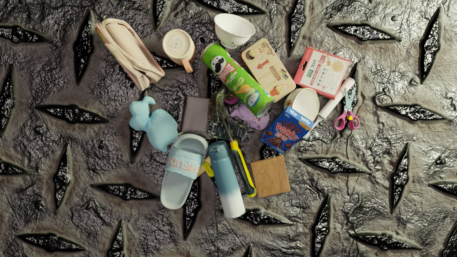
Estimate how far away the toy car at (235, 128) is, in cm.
95.8
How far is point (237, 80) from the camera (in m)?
0.87
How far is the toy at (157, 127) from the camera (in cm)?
95.1
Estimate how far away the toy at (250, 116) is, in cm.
95.4
